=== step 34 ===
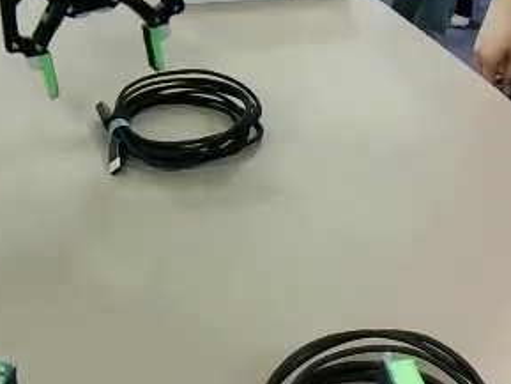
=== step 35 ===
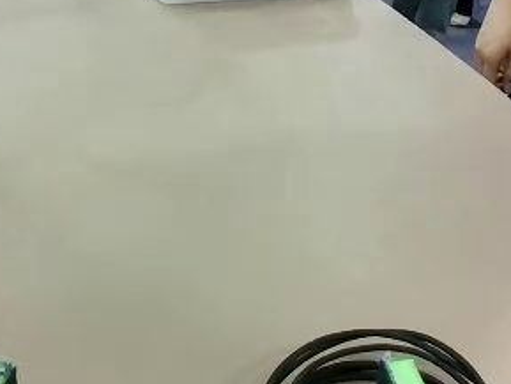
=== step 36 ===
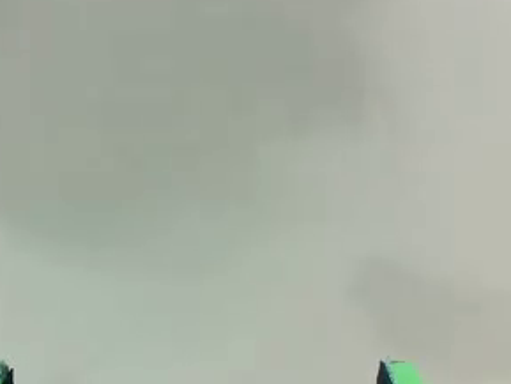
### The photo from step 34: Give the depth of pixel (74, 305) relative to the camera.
40.1 cm.

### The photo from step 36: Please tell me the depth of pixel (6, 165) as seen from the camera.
32.8 cm.

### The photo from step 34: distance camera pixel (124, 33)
75.3 cm.

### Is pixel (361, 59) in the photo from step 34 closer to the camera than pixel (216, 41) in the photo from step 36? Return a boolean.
False

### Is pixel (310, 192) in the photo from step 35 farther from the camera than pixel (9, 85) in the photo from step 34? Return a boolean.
False

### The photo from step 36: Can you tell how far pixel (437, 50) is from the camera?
29.8 cm.

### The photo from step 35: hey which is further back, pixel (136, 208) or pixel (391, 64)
Pixel (391, 64).

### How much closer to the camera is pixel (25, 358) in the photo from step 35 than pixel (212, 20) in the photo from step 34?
43.5 cm.

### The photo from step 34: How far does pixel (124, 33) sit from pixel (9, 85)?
17.6 cm.

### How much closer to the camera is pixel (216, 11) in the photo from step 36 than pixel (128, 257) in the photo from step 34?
12.2 cm.

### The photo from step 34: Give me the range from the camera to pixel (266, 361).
37.6 cm.

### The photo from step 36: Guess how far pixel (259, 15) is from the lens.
31.3 cm.

